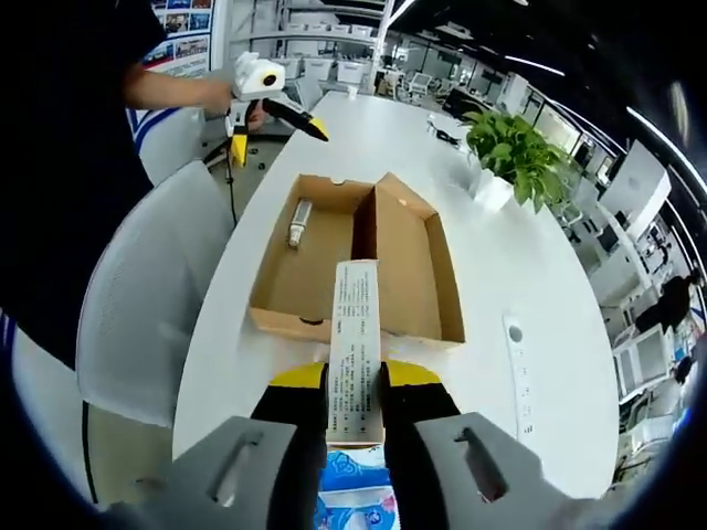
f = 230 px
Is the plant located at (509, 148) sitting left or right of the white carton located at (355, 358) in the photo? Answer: Right.
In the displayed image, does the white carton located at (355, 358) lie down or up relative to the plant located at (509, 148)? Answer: Down.
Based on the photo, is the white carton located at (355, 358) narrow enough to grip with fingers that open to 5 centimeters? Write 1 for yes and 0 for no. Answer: 1
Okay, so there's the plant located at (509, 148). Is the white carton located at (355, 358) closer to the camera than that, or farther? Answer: Closer.
